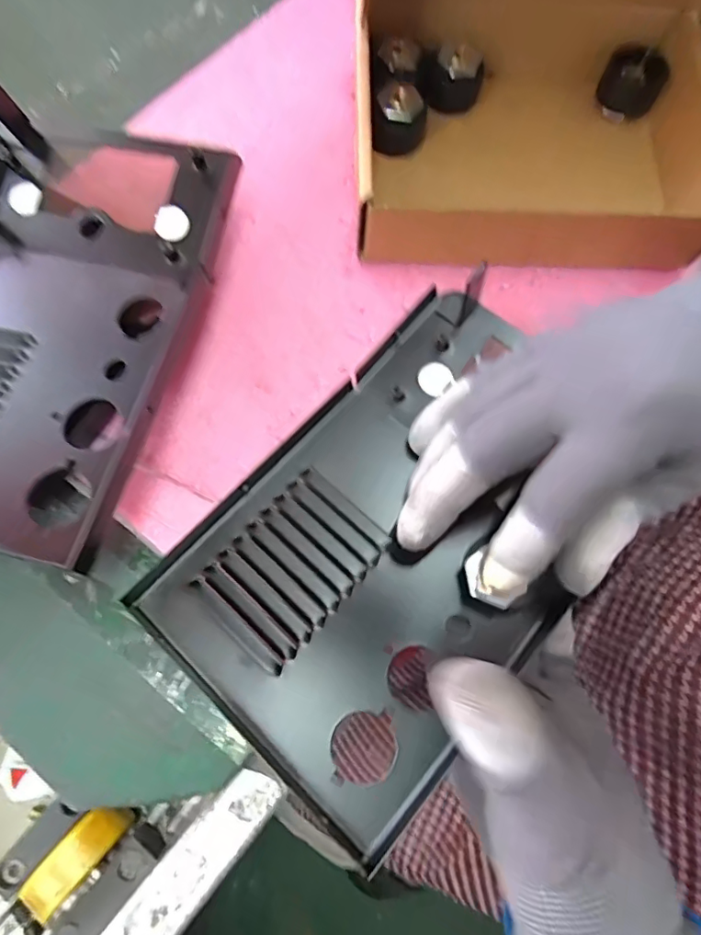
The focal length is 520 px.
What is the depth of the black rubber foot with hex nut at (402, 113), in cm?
27.0
